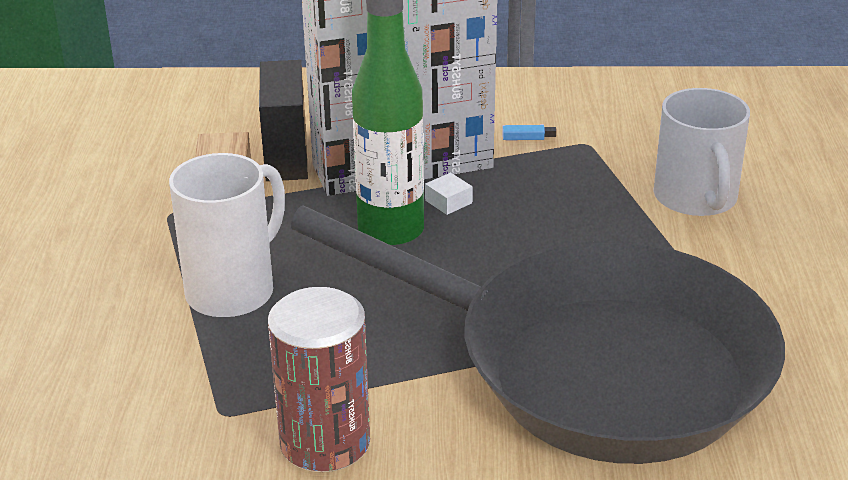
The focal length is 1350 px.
the camera and the bottle at (388,131) more than 60 inches apart? (yes/no)
No
Which of the can at (320,378) or the pan at (602,341) is the shorter distance from the camera?
The can
Looking at this photo, what's the depth of the block at (448,193)?
48.4 inches
what is distance of the surface at (20,50) to the camera
106.0 inches
i need the depth for the surface at (555,122)
54.0 inches
I need to know which is nearer the camera, the surface at (551,44) or the surface at (33,405).
The surface at (33,405)
I'd like to know the distance between the block at (448,193) and the can at (320,378).
14.2 inches
